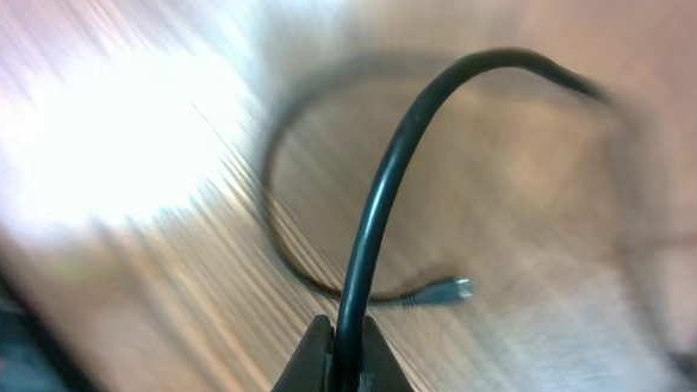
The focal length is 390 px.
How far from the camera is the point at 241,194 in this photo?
248mm

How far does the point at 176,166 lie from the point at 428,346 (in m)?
0.199

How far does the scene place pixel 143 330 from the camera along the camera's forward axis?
11.11 inches

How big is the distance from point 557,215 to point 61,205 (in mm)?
330

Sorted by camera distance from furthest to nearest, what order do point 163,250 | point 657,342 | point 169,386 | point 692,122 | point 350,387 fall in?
point 169,386
point 163,250
point 657,342
point 692,122
point 350,387

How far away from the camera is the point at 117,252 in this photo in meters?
0.274

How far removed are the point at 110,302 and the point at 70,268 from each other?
0.039 meters

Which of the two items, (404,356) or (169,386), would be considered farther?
(169,386)

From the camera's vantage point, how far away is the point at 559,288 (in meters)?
0.222

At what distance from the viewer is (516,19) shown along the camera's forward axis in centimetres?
20.2

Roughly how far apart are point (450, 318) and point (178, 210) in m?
0.190

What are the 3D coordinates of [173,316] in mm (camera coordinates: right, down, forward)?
(-125, 86, 275)

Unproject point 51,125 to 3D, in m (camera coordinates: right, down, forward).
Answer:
(-0.208, -0.049, 0.266)

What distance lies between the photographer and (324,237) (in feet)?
0.796

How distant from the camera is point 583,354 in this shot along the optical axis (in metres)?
0.226

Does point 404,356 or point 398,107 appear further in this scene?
point 404,356

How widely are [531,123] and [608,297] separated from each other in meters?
0.108

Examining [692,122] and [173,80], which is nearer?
[692,122]

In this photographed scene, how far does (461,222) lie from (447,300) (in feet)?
0.163

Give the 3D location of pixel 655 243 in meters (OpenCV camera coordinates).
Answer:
(0.166, 0.026, 0.208)

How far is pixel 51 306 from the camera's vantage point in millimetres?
295

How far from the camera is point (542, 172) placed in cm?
21.2

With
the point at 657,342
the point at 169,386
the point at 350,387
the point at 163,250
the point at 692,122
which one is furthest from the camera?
the point at 169,386
